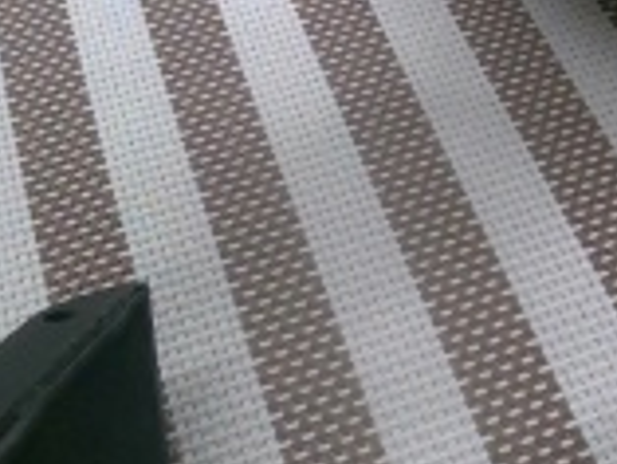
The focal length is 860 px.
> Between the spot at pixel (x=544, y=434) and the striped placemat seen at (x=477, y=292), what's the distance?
Approximately 0.021m
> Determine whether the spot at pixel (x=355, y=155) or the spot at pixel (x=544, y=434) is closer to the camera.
The spot at pixel (x=544, y=434)
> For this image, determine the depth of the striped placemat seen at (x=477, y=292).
Approximately 0.110m
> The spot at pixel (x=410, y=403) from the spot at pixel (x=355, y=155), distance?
Approximately 0.038m
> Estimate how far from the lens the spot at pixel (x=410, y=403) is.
Approximately 0.103m
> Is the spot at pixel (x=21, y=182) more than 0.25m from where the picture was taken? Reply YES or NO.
NO
